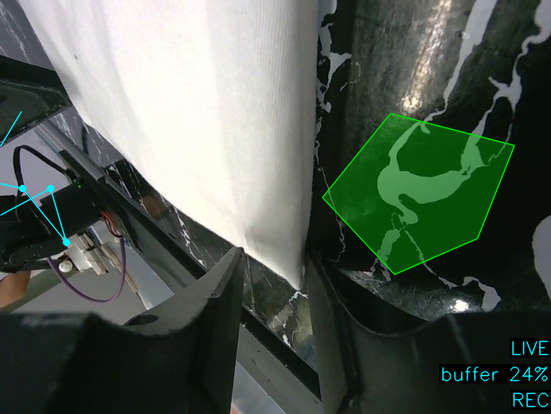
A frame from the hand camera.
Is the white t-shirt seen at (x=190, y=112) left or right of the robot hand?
left
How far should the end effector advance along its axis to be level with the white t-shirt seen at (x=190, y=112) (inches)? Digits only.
1.2
